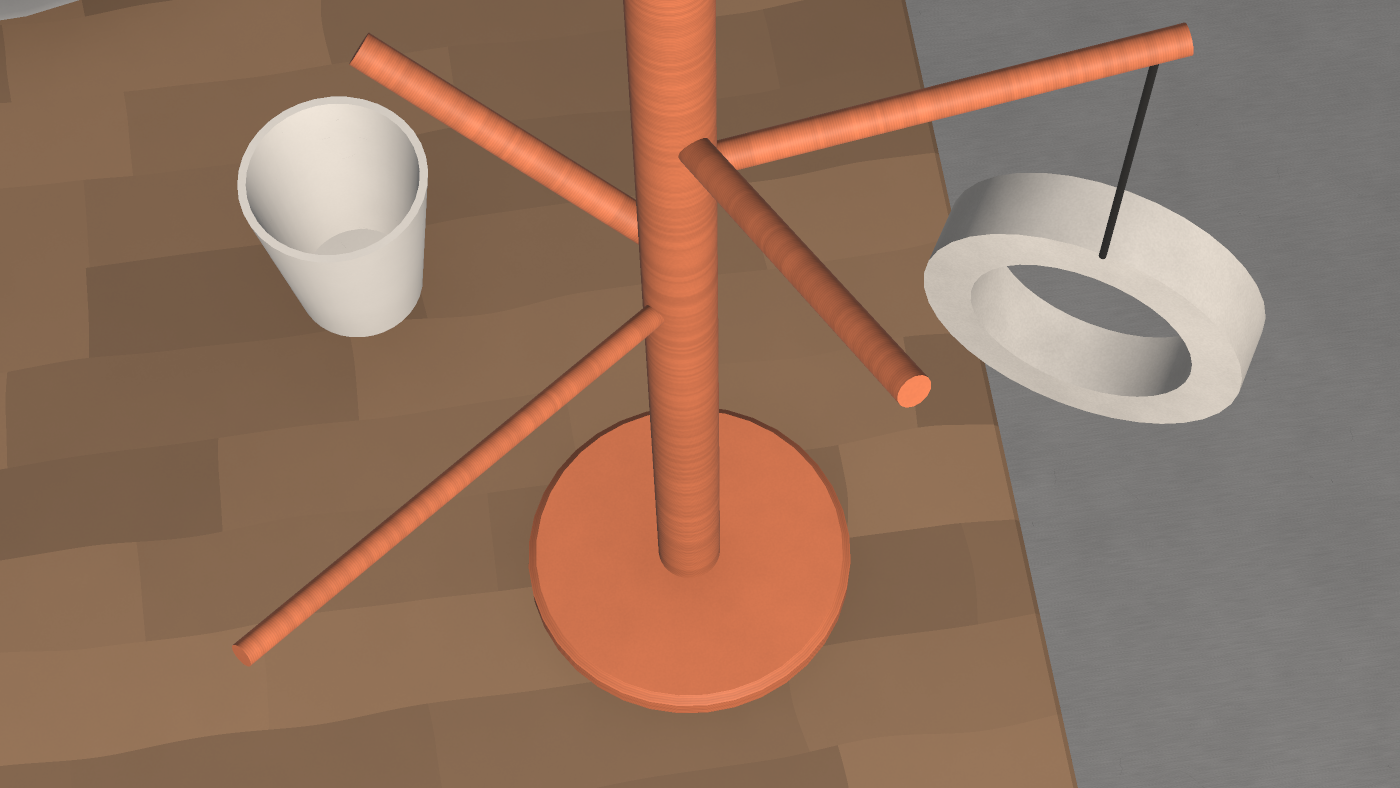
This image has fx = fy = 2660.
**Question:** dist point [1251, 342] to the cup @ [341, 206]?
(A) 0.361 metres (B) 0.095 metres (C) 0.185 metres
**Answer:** (A) 0.361 metres

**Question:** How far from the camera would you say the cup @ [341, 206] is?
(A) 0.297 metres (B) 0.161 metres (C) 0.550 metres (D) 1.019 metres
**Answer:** (D) 1.019 metres

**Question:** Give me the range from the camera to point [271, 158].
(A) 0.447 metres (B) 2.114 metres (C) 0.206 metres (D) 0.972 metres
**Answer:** (D) 0.972 metres

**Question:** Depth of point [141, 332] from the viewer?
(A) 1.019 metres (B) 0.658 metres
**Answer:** (A) 1.019 metres

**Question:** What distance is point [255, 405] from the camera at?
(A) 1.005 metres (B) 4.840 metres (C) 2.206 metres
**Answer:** (A) 1.005 metres

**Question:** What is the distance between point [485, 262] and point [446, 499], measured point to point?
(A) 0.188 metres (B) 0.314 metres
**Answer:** (B) 0.314 metres

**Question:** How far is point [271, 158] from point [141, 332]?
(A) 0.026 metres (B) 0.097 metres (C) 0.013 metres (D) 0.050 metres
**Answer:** (B) 0.097 metres

